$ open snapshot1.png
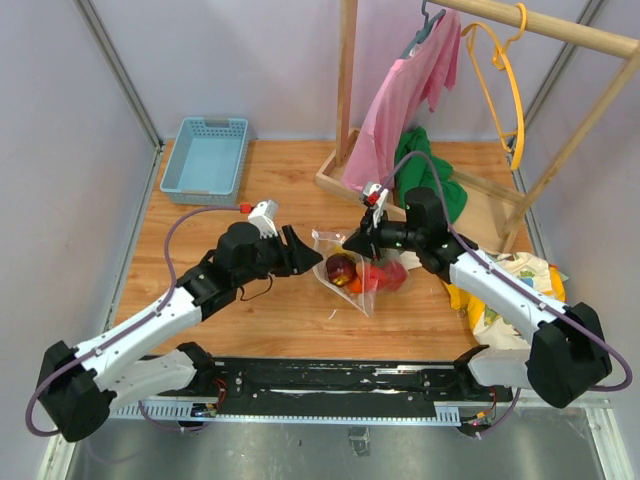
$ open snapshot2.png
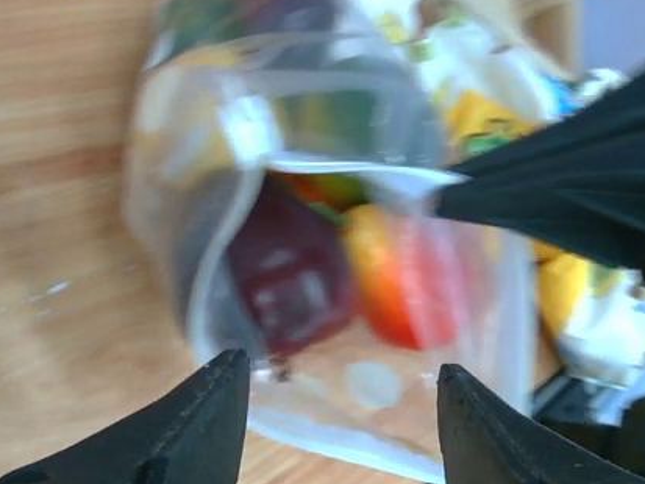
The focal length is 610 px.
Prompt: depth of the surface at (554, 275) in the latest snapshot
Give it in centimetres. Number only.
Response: 50.0

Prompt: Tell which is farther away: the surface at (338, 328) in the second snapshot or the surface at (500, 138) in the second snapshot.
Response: surface at (500, 138) in the second snapshot

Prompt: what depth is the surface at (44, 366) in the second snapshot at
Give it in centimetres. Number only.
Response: 27.8

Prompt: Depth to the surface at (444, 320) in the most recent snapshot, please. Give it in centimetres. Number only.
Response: 26.4

